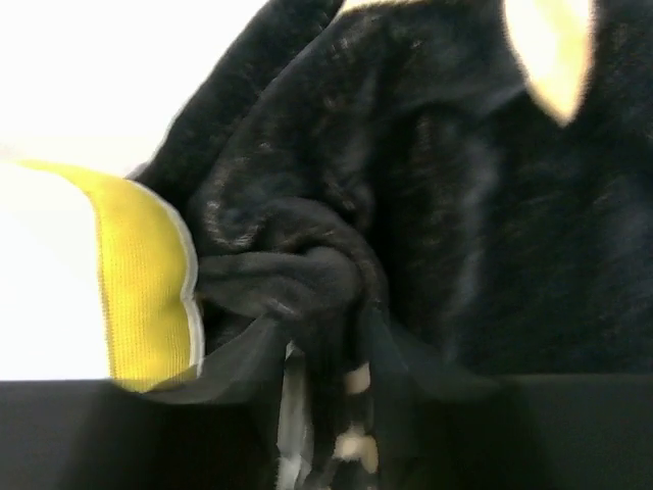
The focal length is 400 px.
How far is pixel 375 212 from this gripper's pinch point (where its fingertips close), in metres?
0.047

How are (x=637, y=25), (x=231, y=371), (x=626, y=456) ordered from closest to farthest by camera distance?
(x=626, y=456) → (x=231, y=371) → (x=637, y=25)

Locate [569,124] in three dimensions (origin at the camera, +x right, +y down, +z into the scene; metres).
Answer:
(0.088, -0.046, 0.147)

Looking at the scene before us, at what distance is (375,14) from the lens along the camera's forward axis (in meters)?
0.143

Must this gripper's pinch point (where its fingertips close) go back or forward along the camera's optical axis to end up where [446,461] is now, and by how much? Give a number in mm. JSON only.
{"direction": "back", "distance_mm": 91}

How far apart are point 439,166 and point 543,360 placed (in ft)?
0.298

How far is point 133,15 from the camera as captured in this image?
221mm

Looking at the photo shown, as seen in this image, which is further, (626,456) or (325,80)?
(325,80)

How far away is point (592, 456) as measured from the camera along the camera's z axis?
3.0cm

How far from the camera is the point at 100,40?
0.232 meters

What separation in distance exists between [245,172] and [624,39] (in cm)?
14.3

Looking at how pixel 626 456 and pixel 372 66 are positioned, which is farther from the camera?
pixel 372 66

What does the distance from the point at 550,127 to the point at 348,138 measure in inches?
2.99

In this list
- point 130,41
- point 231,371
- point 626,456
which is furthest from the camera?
point 130,41

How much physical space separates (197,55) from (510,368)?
214 mm

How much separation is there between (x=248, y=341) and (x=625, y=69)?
0.155 metres

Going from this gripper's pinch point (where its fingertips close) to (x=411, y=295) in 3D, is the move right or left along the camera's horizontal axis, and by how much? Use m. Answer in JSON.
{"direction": "right", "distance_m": 0.037}

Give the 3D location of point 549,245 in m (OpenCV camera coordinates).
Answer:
(0.086, -0.001, 0.158)

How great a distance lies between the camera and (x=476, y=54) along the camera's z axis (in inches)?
5.82

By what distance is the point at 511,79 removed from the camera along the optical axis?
149 millimetres

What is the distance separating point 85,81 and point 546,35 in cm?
24.9

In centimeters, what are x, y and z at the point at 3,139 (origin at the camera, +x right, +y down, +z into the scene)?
(-22.3, -7.4, 27.0)

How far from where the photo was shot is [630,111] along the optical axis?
0.140 m

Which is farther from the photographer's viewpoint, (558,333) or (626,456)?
(558,333)

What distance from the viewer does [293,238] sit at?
15.5cm

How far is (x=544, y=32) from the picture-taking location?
145 mm

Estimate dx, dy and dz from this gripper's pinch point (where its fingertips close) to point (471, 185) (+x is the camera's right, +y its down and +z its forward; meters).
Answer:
(0.058, -0.048, 0.010)
